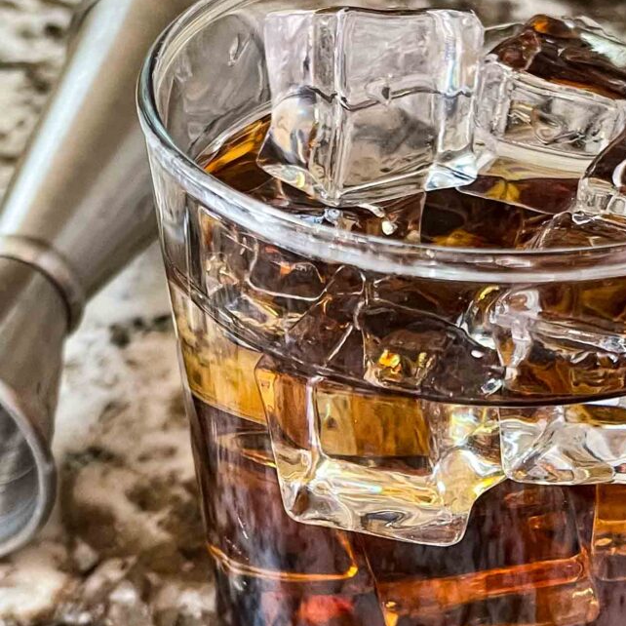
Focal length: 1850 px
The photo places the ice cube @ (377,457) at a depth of 24 cm.
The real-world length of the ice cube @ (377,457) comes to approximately 3 cm.
